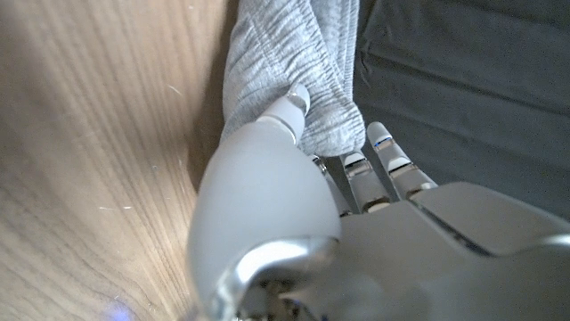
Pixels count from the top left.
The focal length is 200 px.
The range from the camera to the spot at column 61, row 259 is fourteen centimetres.
Of the spot at column 190, row 54 and the spot at column 384, row 58, nearest the camera position is the spot at column 190, row 54.
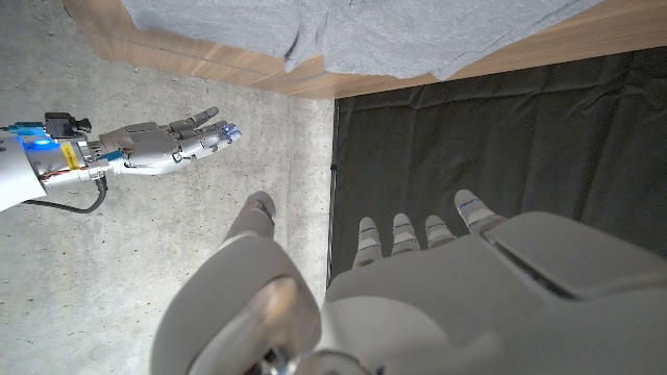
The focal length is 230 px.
The range from the camera to the spot at column 88, row 241 is sixty-seven centimetres.
Of the spot at column 338, row 50 and the spot at column 482, row 74, nearest the camera position is the spot at column 338, row 50.
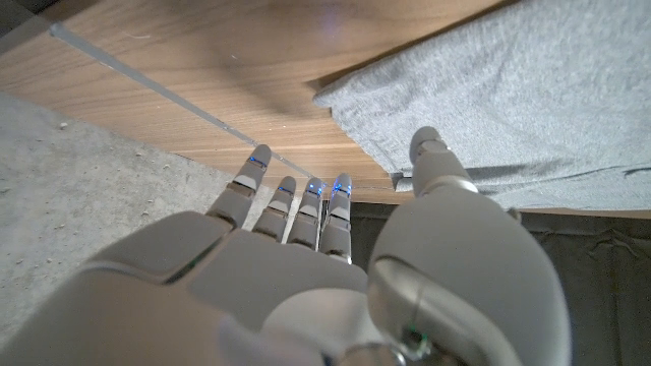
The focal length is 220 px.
The range from the camera to the spot at column 144, row 102 is twenty-four centimetres.
Of the spot at column 74, row 251 and the spot at column 547, row 41, nearest the camera position is the spot at column 547, row 41.
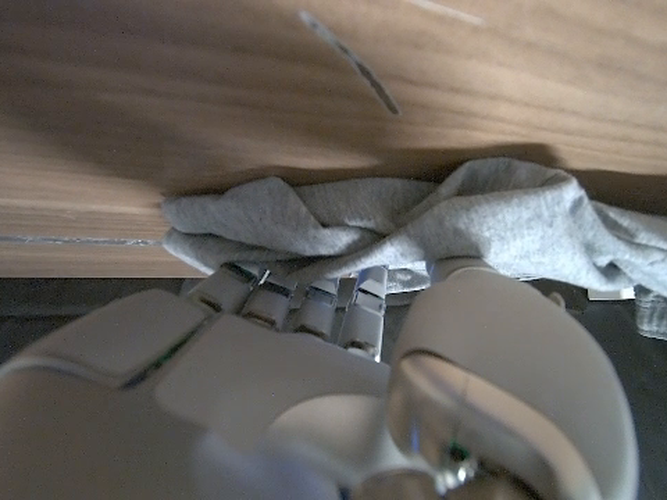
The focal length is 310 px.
The range from the camera to the spot at column 626, row 352 is sixty-nine centimetres.
